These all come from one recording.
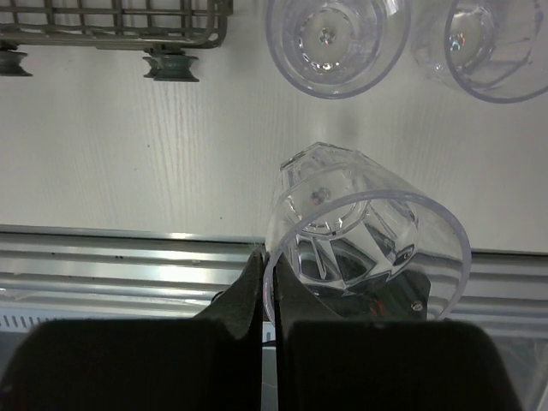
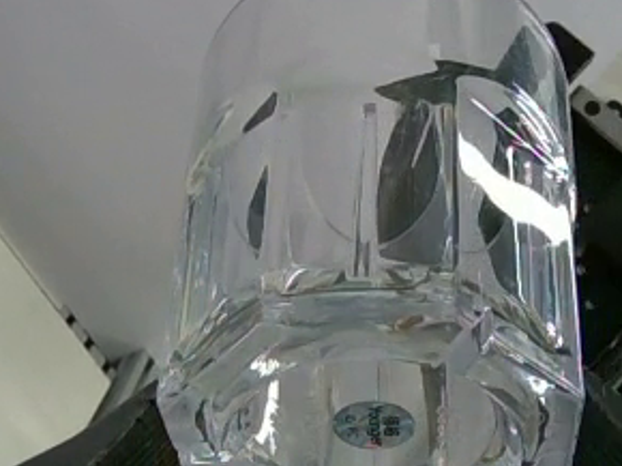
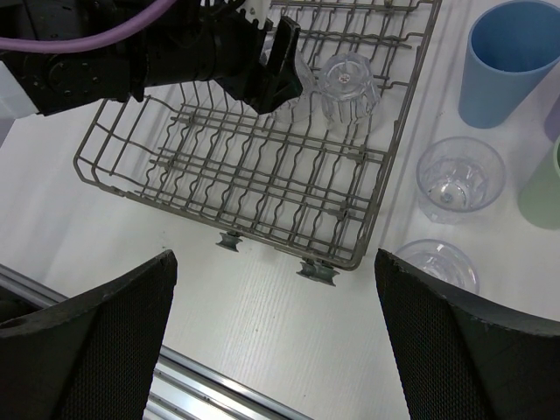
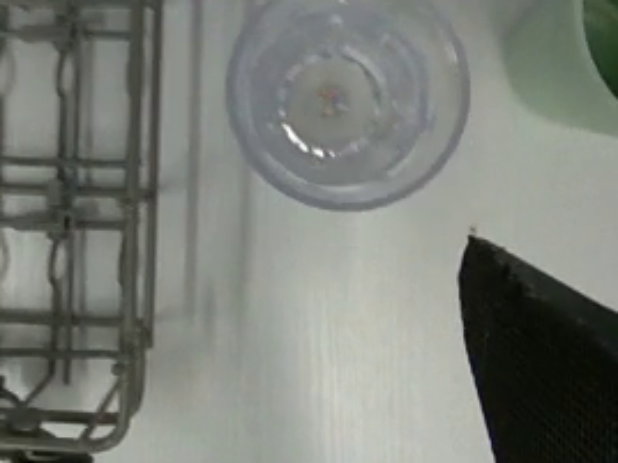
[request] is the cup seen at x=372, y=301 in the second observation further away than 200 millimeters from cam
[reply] nope
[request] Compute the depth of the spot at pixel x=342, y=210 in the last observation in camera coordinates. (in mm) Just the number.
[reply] 400
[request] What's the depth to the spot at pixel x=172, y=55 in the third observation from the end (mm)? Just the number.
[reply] 758
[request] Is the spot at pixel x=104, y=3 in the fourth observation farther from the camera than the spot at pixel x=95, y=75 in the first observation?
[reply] yep
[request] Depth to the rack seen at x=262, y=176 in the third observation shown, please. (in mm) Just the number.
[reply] 507
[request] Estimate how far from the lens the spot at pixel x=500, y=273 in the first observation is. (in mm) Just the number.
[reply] 343
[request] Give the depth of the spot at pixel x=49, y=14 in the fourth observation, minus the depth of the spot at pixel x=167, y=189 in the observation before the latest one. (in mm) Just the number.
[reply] -159
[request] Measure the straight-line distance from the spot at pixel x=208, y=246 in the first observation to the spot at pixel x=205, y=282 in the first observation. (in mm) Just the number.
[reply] 46
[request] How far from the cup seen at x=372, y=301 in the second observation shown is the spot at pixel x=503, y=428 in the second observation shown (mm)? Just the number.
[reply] 30
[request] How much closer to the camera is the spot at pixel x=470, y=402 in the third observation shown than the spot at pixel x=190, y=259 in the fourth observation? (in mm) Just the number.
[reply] 323
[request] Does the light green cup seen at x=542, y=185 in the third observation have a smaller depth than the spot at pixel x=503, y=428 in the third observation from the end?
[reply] nope
